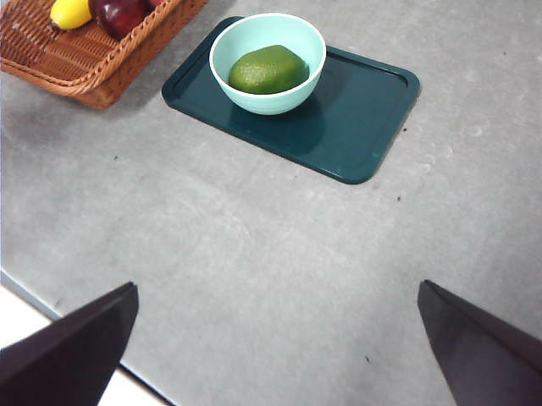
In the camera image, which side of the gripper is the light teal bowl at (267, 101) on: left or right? Left
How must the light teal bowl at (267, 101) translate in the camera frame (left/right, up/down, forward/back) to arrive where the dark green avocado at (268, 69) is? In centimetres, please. 0.1 cm right / 3.6 cm up / 1.6 cm forward
